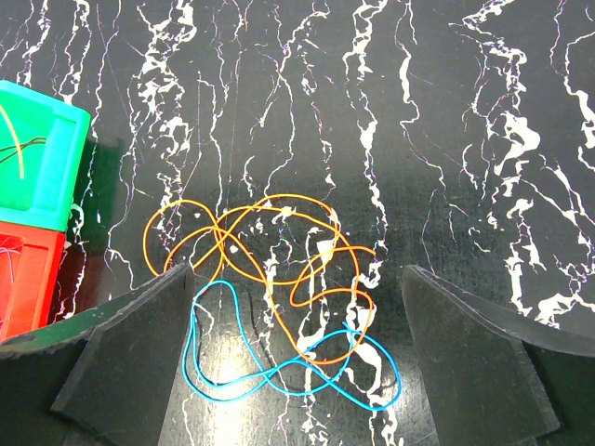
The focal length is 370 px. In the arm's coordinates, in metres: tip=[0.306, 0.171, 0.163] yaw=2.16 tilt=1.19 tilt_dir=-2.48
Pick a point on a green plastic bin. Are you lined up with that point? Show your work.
Green plastic bin: pixel (35, 200)
Where the gripper would land if lowered straight down: (336, 307)
Gap right in the image ≈ -0.250 m
Gap up in the image ≈ 0.091 m
Image right, in the arm's axes = (cos(yaw), sin(yaw)) = (cos(2.16), sin(2.16)) = (-0.556, 0.831)
Image up, in the arm's axes = (-sin(yaw), cos(yaw)) = (-0.831, -0.556)
Move = gap right · image right + gap up · image up = -0.250 · (-0.556, 0.831) + 0.091 · (-0.831, -0.556) = (0.063, -0.258) m
New position = tip + move = (0.306, 0.171) + (0.063, -0.258) = (0.369, -0.087) m
Length of the move = √(0.063² + (-0.258)²) = 0.266 m
Lined up (within 0.02 m)? 0.266 ≥ 0.02, so no
